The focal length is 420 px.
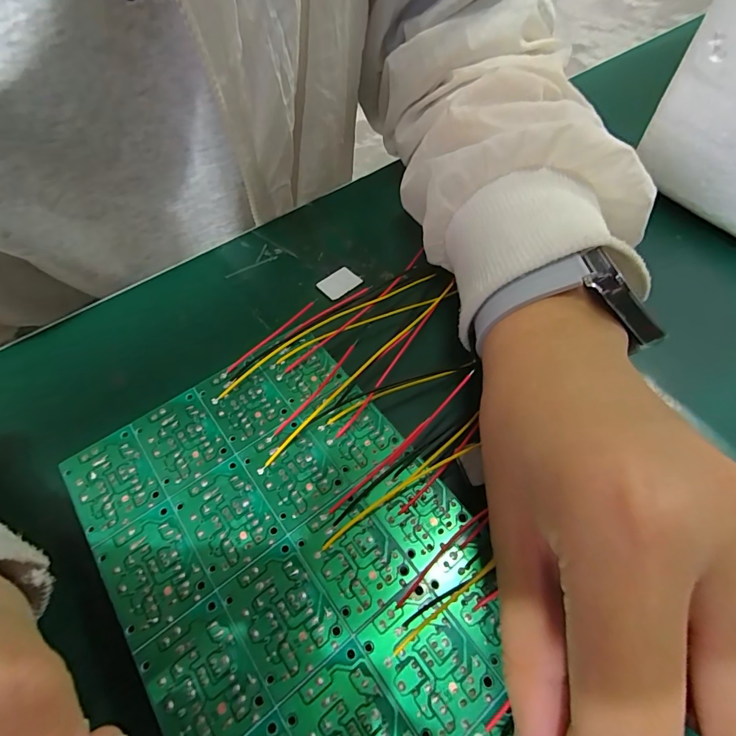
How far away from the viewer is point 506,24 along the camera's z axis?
20.4cm

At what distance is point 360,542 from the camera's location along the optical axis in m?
0.13

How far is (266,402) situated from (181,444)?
3.3 centimetres

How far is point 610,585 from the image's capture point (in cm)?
7.6

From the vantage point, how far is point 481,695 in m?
0.11

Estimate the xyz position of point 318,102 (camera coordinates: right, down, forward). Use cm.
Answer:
(-2.5, -13.2, 20.8)

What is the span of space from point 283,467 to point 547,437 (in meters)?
0.09

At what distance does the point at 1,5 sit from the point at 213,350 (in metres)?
0.14

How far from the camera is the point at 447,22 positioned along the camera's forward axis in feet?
0.66

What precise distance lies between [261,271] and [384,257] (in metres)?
0.07

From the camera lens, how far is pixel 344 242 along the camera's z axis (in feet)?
0.76

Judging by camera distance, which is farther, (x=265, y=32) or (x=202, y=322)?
(x=202, y=322)

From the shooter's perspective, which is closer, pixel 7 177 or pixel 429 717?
pixel 429 717

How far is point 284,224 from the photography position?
9.58 inches

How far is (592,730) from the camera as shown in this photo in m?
0.07

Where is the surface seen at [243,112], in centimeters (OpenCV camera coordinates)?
(-5.6, -11.4, 18.6)

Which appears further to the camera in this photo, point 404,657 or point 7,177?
point 7,177

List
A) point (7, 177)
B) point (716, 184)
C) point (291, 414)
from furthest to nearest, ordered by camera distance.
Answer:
point (716, 184), point (7, 177), point (291, 414)

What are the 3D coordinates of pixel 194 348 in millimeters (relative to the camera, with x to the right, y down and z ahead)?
(-80, -9, 192)

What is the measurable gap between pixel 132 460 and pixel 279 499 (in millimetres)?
55

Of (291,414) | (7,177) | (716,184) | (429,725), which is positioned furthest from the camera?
(716,184)

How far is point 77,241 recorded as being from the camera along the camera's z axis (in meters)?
0.20

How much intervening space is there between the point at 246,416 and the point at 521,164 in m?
0.15
